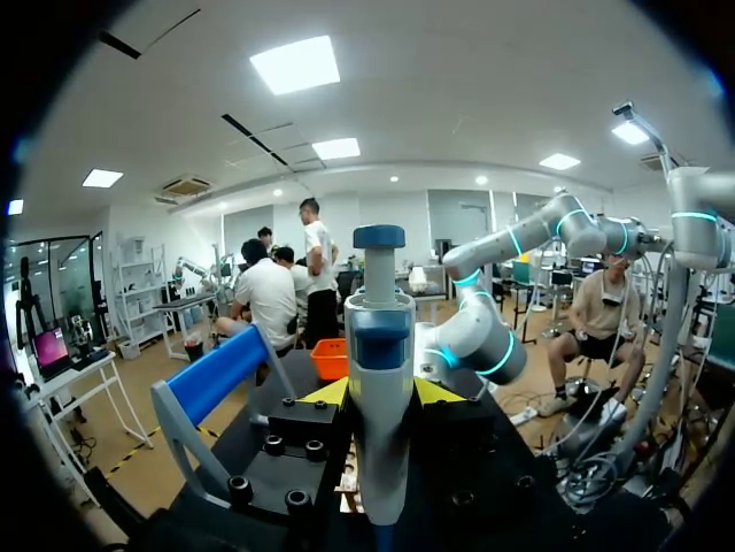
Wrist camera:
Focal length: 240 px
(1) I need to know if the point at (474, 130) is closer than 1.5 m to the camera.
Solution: no
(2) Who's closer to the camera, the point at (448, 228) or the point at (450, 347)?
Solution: the point at (450, 347)
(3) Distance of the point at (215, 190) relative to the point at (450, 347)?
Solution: 4.91 m
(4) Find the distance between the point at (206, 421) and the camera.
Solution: 1.35 m
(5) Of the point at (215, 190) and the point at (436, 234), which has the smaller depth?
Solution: the point at (215, 190)
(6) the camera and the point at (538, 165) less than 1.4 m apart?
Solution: no
